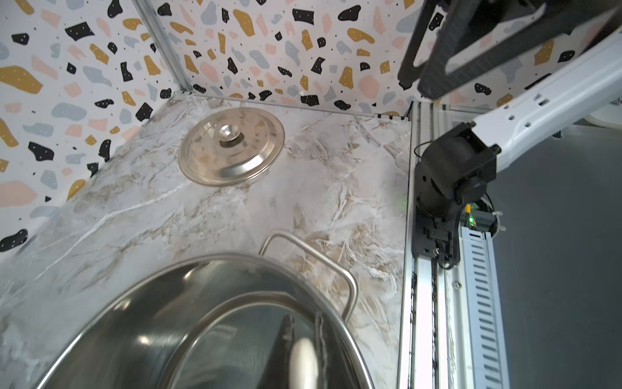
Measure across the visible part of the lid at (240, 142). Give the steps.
True size ≈ 25.9 cm
Edge pixels: (179, 163), (283, 128)
Size in the image = sqrt((283 - 179)^2 + (163 - 128)^2) = 110 px
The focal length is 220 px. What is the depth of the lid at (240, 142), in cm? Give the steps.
Distance = focal length * true size / size in the image = 220 * 25.9 / 110 = 51.8 cm
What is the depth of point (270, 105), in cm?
61.1
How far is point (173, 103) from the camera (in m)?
0.652
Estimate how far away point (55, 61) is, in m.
0.442
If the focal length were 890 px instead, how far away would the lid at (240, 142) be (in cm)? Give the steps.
Distance = focal length * true size / size in the image = 890 * 25.9 / 110 = 209.6 cm
